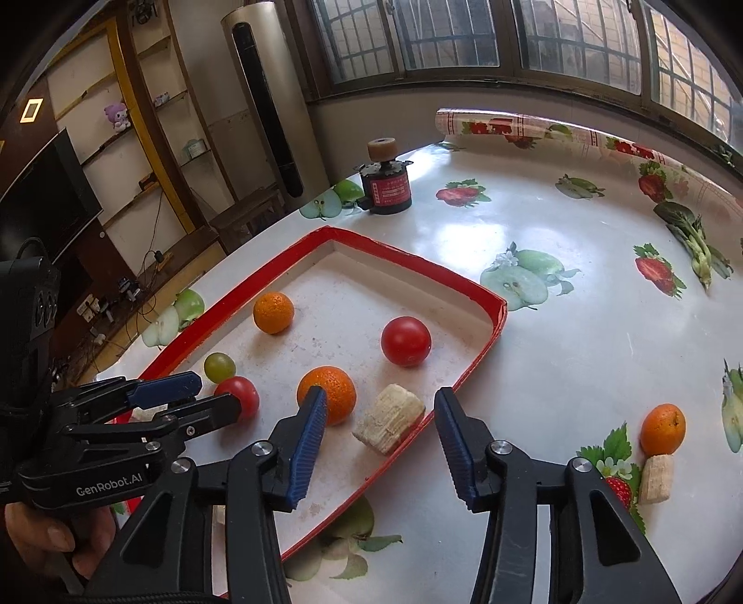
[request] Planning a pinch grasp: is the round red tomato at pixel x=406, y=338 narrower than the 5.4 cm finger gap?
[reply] Yes.
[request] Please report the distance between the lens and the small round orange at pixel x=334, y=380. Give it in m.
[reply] The camera is 0.160 m from the small round orange at pixel x=334, y=380.
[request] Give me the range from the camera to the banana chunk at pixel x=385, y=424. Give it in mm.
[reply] Roughly 143 mm.
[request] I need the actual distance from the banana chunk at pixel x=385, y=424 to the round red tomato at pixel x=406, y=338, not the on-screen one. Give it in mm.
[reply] Estimated: 55 mm.
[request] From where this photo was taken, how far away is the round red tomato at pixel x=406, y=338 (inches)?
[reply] Roughly 6.9 in.
